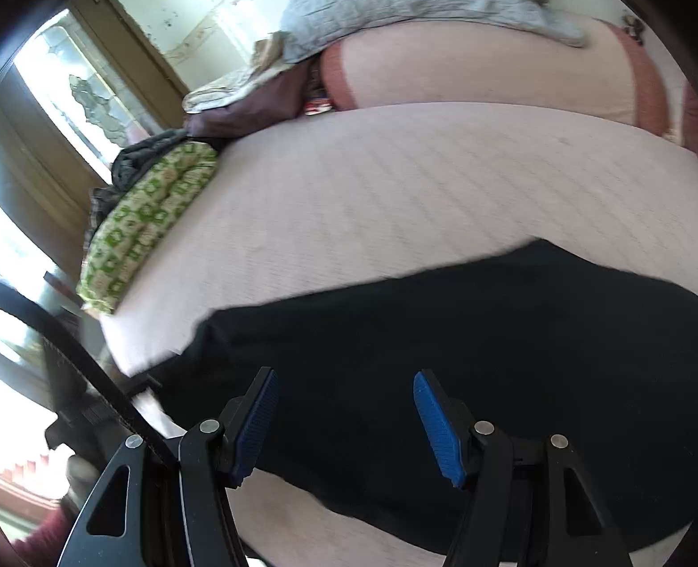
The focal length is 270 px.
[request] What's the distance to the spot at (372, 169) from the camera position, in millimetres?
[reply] 347
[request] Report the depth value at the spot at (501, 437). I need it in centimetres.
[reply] 6.2
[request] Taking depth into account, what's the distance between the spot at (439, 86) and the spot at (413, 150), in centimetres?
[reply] 25.1
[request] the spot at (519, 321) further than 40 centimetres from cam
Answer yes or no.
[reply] no
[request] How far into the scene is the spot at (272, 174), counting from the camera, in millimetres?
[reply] 453
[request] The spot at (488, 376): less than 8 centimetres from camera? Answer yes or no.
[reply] no
